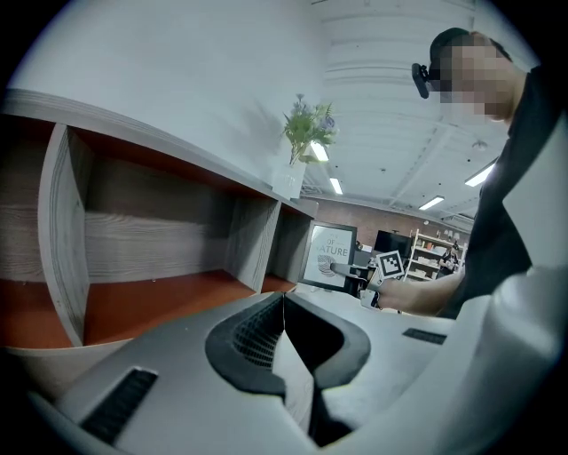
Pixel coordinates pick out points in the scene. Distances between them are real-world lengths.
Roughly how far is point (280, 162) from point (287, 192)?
13.1 cm

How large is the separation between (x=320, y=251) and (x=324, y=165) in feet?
10.978

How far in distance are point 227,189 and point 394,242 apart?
4978mm

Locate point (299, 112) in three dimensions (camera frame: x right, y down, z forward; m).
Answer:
(0.044, -0.324, 0.309)

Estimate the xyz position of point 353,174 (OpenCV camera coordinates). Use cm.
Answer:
(181.1, -136.6, 312.4)

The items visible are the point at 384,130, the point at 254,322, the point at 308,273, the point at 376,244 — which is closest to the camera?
the point at 254,322

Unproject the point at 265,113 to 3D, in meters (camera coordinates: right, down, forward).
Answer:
(-0.054, -0.340, 0.327)

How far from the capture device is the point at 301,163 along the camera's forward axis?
1.885 ft

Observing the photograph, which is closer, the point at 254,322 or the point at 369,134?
the point at 254,322

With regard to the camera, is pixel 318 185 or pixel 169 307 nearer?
pixel 169 307

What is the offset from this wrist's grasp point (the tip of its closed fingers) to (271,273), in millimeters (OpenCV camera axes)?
(-63, 144, 444)

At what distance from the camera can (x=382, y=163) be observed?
2.279 meters

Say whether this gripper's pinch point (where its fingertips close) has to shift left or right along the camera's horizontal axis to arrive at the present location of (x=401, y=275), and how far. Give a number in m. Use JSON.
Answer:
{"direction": "right", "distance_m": 0.291}

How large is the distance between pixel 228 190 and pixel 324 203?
4.722 meters

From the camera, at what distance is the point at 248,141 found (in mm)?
311

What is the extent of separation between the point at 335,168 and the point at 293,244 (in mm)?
3303

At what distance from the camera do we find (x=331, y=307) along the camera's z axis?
81 millimetres

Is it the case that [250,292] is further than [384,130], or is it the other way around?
[384,130]

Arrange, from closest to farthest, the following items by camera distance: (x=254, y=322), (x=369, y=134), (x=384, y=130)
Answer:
(x=254, y=322)
(x=384, y=130)
(x=369, y=134)

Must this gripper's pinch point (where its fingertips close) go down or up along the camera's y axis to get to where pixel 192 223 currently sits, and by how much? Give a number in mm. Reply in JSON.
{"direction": "up", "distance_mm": 61}

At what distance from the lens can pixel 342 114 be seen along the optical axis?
59.99 inches

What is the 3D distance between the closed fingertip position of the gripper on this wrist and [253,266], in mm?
194

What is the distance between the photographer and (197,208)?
25.2 centimetres

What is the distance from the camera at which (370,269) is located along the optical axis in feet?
1.017

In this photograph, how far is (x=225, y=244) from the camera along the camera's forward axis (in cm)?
33.1

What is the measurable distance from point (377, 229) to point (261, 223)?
4690mm

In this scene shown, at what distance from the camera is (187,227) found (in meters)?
0.241
